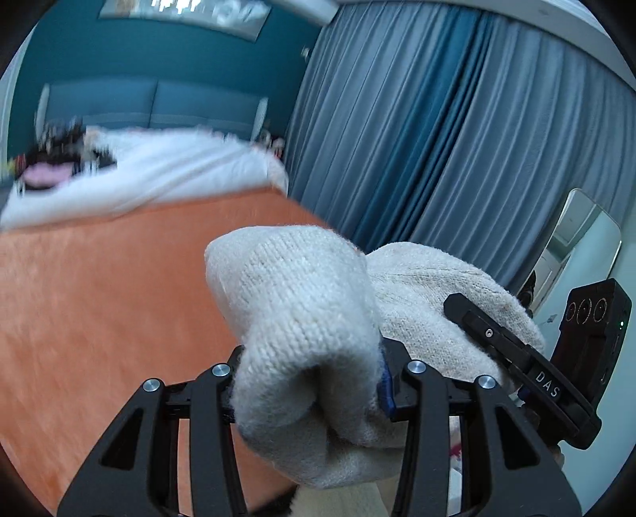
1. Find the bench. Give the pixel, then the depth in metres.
No bench in view
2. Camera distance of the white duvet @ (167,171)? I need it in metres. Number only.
0.95
